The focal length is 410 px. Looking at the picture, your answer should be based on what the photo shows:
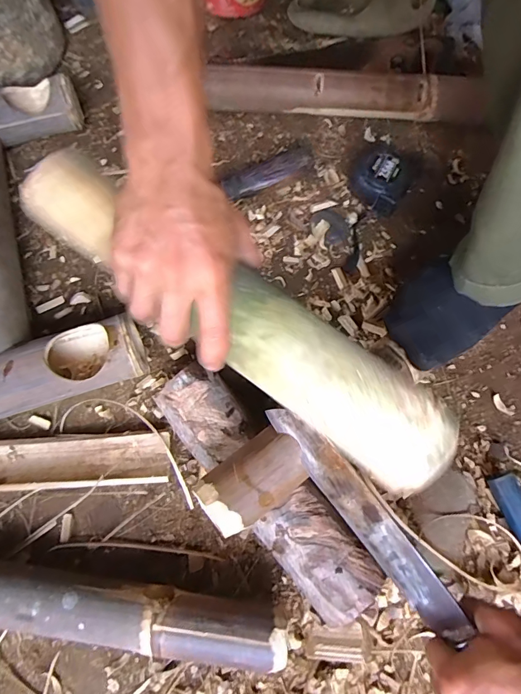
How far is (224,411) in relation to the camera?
0.406m

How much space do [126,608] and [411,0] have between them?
0.969 m

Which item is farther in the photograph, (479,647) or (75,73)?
(75,73)

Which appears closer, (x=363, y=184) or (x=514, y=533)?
(x=514, y=533)

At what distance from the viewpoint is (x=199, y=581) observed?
0.396m

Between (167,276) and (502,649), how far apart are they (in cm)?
32.0

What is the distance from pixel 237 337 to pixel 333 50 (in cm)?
65.5

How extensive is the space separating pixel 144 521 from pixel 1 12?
2.189ft

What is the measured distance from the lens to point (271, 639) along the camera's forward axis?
0.335 m

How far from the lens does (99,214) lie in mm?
296

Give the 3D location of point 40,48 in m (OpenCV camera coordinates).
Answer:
(-0.327, -0.443, 0.611)

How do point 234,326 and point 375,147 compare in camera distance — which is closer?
point 234,326

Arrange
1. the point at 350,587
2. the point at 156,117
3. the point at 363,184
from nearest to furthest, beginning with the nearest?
the point at 156,117 → the point at 350,587 → the point at 363,184

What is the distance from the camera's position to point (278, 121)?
2.069ft

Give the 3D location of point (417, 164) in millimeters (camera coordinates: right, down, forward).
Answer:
(230, -268, 604)

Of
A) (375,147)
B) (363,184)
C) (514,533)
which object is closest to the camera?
(514,533)

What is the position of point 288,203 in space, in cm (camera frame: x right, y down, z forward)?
(3.9, -20.1, 57.5)

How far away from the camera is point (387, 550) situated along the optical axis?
1.039ft

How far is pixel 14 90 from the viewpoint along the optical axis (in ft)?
1.832

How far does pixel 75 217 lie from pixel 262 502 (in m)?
0.266

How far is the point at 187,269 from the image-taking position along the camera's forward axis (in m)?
0.268

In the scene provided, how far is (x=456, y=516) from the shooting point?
0.412 metres
